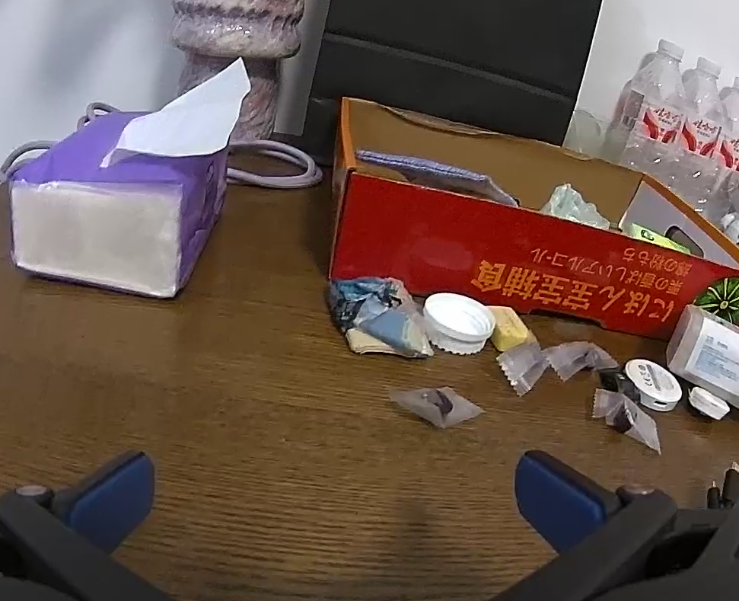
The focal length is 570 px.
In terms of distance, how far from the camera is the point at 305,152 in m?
0.537

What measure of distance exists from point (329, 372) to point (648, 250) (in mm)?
221

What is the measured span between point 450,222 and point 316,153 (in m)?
0.252

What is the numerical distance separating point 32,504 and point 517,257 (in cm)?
30.3

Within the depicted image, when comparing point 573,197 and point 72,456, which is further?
point 573,197

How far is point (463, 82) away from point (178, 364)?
0.395 m

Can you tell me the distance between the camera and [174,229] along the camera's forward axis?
270 mm

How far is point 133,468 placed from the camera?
11.7 cm

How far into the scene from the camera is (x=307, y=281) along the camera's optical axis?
342 millimetres

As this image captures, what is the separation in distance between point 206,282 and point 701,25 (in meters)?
0.669

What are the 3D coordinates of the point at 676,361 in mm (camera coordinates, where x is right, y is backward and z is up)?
(195, -320, -37)

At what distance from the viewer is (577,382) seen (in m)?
0.310

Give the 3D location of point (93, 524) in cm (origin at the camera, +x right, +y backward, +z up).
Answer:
(-5.5, -9.8, -4.5)

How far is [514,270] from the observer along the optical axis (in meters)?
0.343

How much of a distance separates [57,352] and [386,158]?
0.226 metres

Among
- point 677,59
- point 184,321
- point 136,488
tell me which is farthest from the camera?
point 677,59

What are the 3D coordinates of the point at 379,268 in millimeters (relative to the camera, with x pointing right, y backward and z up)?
(6, -339, 19)

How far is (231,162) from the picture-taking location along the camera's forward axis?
49.6 cm

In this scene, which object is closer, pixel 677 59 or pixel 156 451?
pixel 156 451

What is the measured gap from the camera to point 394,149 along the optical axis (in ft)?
1.723

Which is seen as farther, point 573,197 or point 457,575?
point 573,197

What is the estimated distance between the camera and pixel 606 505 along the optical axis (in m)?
0.099

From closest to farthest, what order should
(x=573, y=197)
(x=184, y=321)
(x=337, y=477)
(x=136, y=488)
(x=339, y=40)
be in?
(x=136, y=488) < (x=337, y=477) < (x=184, y=321) < (x=573, y=197) < (x=339, y=40)
